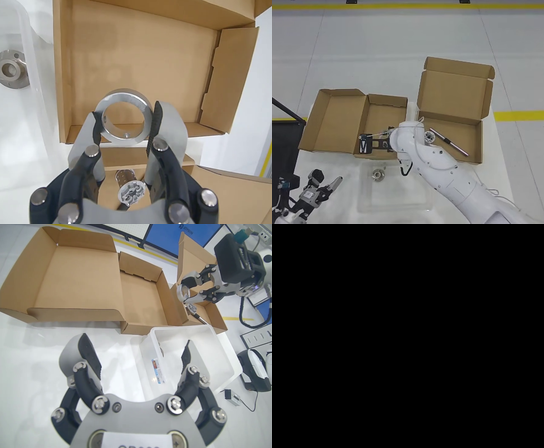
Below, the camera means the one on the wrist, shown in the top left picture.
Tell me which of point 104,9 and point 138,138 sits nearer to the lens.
point 138,138
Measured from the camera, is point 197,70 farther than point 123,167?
yes
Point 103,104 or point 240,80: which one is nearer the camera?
point 103,104
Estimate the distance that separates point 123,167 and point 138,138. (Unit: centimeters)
approx. 14.9 centimetres
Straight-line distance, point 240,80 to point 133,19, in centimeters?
approx. 22.9 centimetres
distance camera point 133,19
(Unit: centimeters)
approx. 24.3 centimetres
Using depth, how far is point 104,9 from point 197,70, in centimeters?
approx. 22.2 centimetres
